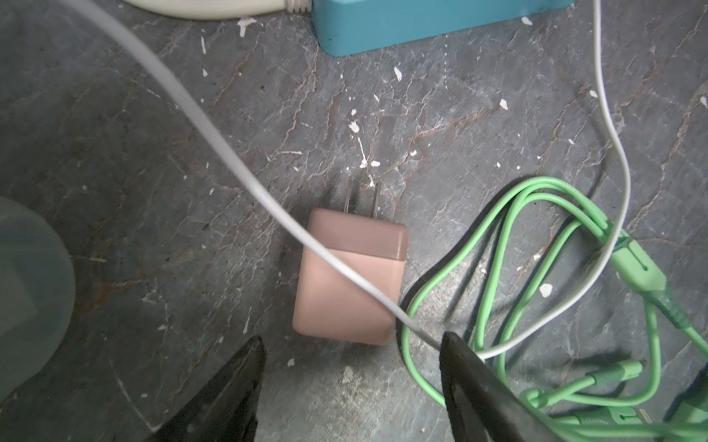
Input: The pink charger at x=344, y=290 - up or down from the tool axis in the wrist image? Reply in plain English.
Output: To point straight at the pink charger at x=344, y=290, the robot's hand shifts in its camera picture up.
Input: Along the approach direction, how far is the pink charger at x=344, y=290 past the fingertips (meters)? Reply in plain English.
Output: Along where the gripper points, the separation between its tips and the pink charger at x=344, y=290 is 0.011 meters.
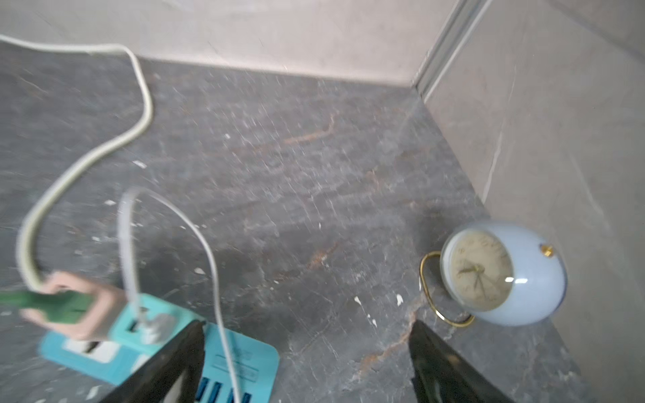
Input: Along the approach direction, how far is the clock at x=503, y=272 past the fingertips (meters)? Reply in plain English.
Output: Along where the gripper points, the separation between its tips and the clock at x=503, y=272 is 0.090 meters.
